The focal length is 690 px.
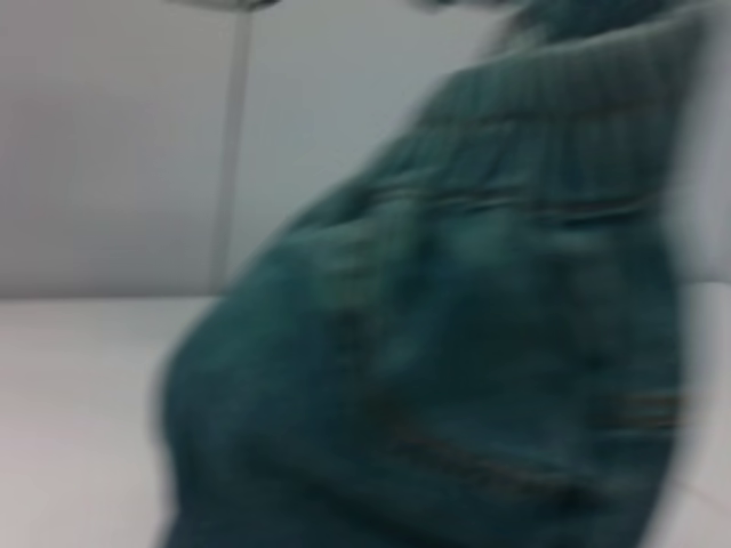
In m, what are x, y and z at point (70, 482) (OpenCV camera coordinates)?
(-0.154, 0.105, 0.355)

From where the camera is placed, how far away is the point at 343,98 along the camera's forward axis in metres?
0.633

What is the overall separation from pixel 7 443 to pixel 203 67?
13.12 inches

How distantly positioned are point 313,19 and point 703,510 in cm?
47.1

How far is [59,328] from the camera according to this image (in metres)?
0.553

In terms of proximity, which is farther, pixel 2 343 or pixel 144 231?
pixel 144 231

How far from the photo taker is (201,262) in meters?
0.642

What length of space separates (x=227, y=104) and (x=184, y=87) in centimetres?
3.8

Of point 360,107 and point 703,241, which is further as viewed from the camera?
point 703,241

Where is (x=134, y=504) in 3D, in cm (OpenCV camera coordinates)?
(-11.8, 11.3, 34.5)

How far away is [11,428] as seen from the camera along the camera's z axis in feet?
1.309

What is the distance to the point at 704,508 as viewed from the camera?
16.16 inches

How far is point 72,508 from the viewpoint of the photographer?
0.336m

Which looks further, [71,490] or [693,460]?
[693,460]

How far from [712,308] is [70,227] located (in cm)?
76.8

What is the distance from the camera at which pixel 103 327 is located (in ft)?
1.862

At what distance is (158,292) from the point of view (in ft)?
2.087
